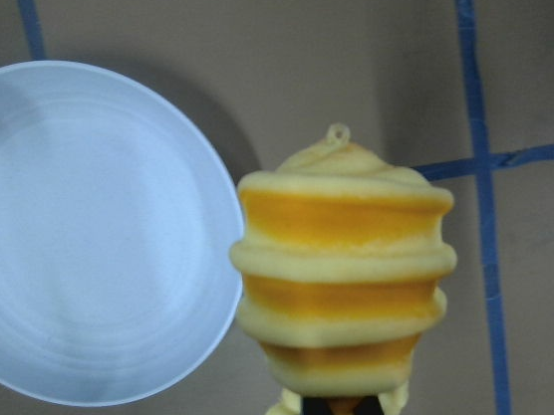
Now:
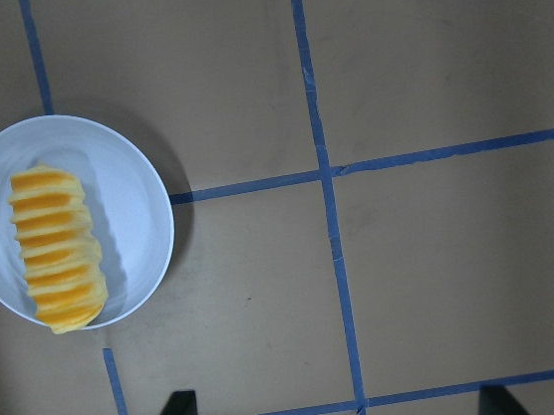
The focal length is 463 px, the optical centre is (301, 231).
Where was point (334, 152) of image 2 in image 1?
[498, 131]
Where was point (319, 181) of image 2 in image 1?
[472, 177]
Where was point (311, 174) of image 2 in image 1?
[460, 165]
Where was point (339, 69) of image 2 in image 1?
out of view
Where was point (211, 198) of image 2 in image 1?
hidden
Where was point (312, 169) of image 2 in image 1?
[462, 157]
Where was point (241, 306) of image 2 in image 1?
hidden
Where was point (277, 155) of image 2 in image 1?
[407, 135]
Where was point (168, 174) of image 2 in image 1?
[231, 164]
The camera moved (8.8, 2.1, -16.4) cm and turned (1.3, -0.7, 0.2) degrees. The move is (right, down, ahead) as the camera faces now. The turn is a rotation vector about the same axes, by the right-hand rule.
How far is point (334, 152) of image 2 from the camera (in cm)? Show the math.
In image 1: (498, 131)
Lens distortion: small
With the camera's turn undone = (498, 131) rotated by (-1.3, 0.7, -0.2) degrees = (503, 141)
Parallax in x = 503 − 334 = 169 px
Pixels from centre = 503 − 301 = 202 px
Depth = (focal length × move right − pixels from centre × move ahead) ÷ parallax = (463 × 8.8 − 202 × (-16.4)) ÷ 169 = (4074.4 − (-3312.8)) ÷ 169 = 7387.2 ÷ 169 = 43.7 cm
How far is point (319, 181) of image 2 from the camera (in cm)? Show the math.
In image 1: (472, 177)
Lens distortion: small
With the camera's turn undone = (472, 177) rotated by (-1.3, 0.7, -0.2) degrees = (478, 187)
Parallax in x = 478 − 319 = 159 px
Pixels from centre = 478 − 301 = 177 px
Depth = (focal length × move right − pixels from centre × move ahead) ÷ parallax = (463 × 8.8 − 177 × (-16.4)) ÷ 159 = (4074.4 − (-2902.8)) ÷ 159 = 6977.2 ÷ 159 = 43.9 cm
